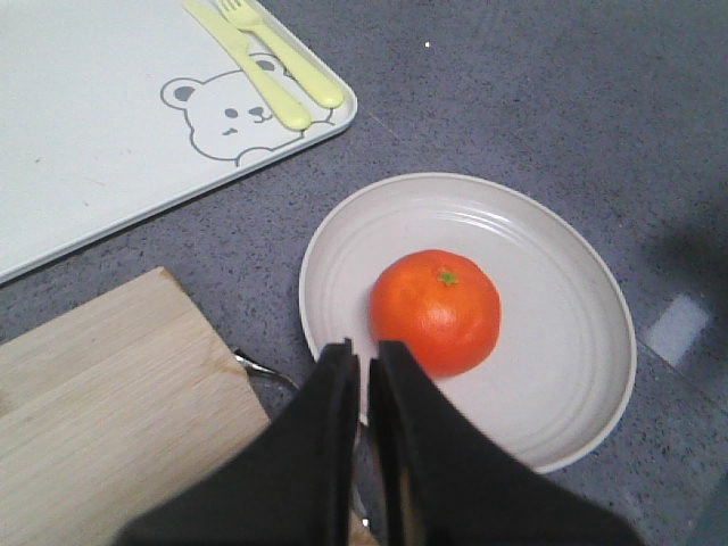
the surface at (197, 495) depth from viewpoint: 61 millimeters
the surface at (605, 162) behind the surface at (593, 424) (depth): 156 millimeters
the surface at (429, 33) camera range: 524 millimeters
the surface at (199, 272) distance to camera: 334 millimeters
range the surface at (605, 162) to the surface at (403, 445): 436 millimeters
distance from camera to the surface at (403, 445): 80 millimeters
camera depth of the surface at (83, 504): 242 millimeters
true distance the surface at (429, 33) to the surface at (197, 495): 522 millimeters
